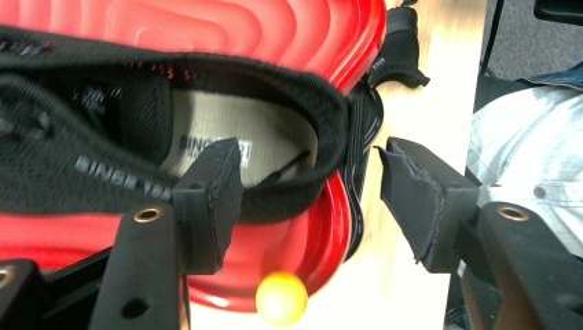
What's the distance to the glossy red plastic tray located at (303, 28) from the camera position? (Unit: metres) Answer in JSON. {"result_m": 0.230}
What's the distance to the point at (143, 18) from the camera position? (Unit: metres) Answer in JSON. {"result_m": 0.204}
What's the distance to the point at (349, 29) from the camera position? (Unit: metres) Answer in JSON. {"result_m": 0.231}
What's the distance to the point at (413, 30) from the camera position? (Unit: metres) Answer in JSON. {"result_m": 0.490}
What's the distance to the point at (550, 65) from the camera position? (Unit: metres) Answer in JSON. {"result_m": 1.044}
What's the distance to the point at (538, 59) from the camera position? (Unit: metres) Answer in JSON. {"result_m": 1.055}
